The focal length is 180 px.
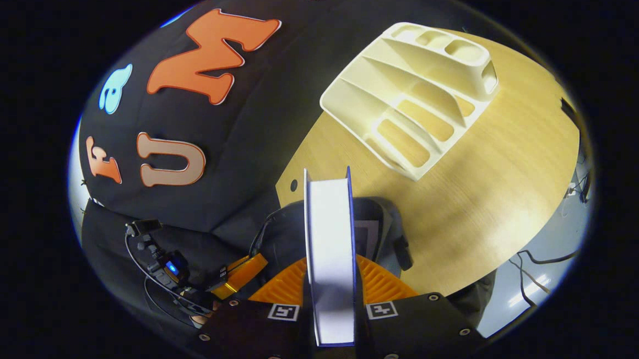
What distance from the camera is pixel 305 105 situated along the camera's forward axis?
2.014ft

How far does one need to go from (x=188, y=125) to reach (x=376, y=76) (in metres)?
0.570

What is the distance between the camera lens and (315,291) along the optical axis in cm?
10.0

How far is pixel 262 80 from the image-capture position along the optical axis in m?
0.449

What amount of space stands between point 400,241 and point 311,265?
26.2 cm

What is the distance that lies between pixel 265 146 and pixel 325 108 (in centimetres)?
41.4

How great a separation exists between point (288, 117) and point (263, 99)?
0.139 m

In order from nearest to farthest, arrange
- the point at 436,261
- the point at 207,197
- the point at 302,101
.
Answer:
the point at 436,261 → the point at 302,101 → the point at 207,197

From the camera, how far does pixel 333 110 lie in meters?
0.353

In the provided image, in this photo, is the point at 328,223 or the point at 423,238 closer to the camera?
the point at 328,223

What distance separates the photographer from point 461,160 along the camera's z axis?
257 mm

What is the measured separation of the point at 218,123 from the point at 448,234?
710 mm

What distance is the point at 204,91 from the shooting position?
376 millimetres

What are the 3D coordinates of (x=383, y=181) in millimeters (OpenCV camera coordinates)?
(154, 4, 405)

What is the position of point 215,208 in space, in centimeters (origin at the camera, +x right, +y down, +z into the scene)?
(-56.2, 17.2, 81.8)

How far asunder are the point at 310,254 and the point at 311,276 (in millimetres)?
19

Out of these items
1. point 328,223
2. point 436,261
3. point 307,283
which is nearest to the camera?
point 307,283

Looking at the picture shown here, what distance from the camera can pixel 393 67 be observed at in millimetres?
299

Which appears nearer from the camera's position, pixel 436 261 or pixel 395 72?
pixel 436 261

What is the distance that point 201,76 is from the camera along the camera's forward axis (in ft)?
1.086

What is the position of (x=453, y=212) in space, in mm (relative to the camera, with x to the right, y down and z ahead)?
(249, 68, 255)

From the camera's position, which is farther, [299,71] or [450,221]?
[299,71]

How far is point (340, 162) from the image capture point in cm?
54.4
